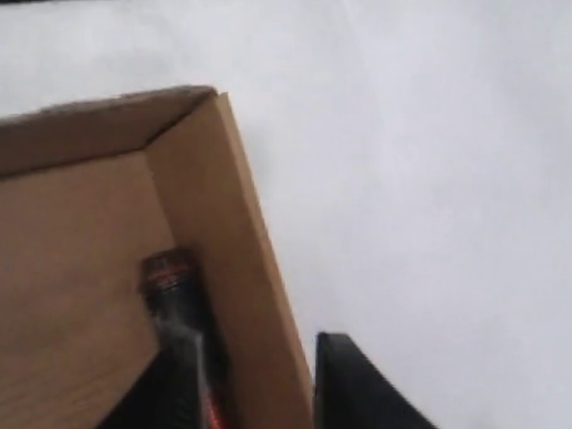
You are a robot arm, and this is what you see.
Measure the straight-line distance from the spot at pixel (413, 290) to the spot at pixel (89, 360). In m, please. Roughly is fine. 0.15 metres
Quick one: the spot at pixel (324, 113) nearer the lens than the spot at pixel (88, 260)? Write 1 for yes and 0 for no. 0
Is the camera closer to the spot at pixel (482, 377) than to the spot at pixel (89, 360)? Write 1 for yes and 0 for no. 0
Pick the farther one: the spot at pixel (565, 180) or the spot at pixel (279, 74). The spot at pixel (565, 180)
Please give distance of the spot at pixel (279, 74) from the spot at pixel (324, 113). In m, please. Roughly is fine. 0.03 metres
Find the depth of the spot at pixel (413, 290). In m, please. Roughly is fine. 0.28 metres
